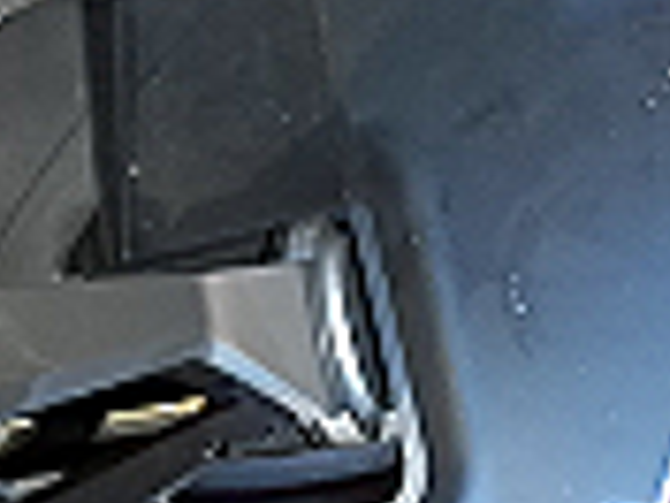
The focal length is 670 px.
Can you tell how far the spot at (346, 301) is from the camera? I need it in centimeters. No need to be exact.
34 centimeters
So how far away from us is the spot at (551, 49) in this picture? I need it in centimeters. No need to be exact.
40 centimeters
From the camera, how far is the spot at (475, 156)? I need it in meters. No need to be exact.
0.40 meters
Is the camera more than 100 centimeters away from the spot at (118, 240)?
No
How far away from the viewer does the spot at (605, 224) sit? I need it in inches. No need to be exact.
15 inches
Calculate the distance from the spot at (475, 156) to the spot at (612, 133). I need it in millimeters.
75 millimeters
